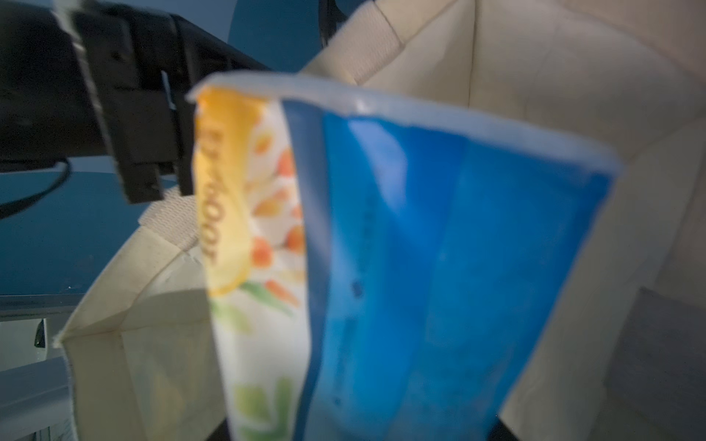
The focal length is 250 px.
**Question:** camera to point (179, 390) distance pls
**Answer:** Maybe 18.9 centimetres.

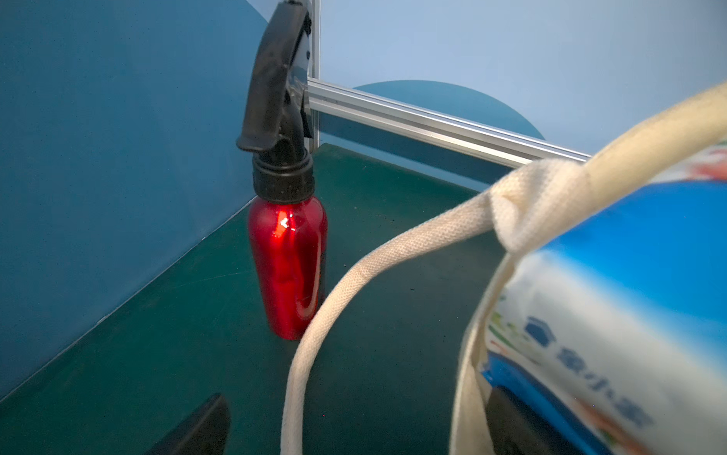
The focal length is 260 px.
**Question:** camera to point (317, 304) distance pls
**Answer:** Maybe 17.8 centimetres.

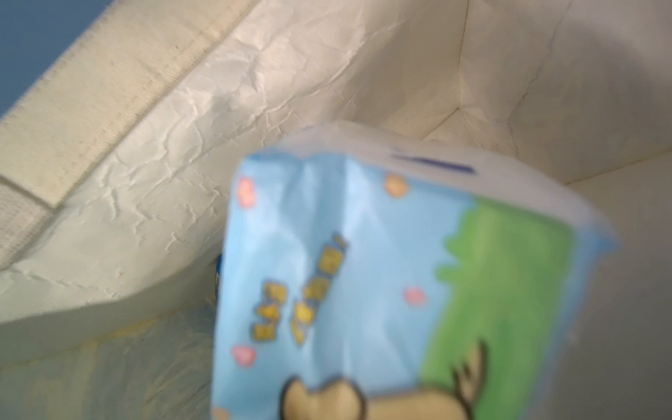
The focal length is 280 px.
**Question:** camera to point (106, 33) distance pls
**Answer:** Maybe 9.6 centimetres.

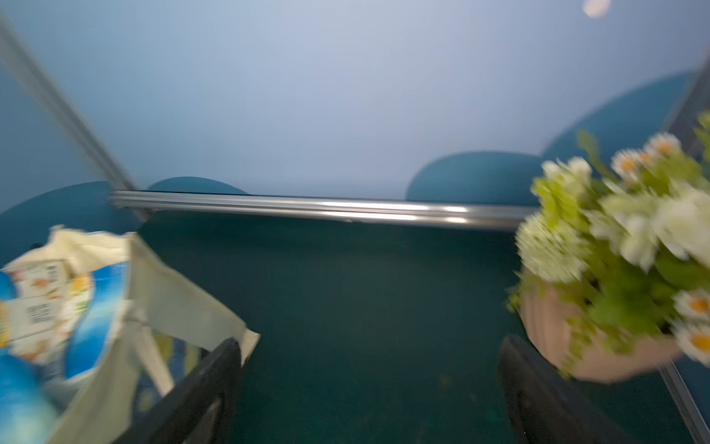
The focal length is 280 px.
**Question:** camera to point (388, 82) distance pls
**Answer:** Maybe 42.6 centimetres.

